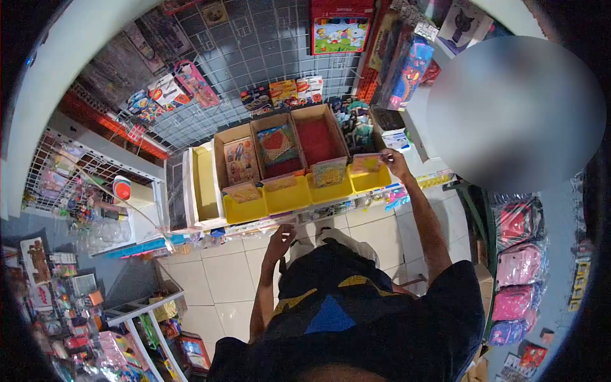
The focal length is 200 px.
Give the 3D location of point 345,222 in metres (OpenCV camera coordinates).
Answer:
(0.342, 0.208, 1.424)

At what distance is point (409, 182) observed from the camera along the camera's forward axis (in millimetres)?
500

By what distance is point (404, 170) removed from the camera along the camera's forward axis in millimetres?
531

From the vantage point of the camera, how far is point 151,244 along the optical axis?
2.687 feet

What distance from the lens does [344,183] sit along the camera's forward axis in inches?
29.37

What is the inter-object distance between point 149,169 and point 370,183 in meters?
0.974

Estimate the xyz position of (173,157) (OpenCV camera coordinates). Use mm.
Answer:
(-564, -163, 736)

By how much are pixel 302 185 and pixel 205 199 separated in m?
0.412

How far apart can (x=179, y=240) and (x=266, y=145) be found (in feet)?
2.048

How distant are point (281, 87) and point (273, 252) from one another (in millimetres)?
534

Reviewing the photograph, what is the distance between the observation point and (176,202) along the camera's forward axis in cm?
68.2

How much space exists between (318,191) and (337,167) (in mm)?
126

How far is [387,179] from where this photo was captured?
0.871 metres

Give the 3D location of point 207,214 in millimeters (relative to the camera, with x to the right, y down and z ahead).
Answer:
(-386, 84, 757)

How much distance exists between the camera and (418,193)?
468 millimetres

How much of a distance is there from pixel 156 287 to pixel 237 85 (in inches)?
66.38

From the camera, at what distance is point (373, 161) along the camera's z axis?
2.151 feet

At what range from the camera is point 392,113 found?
77.4cm
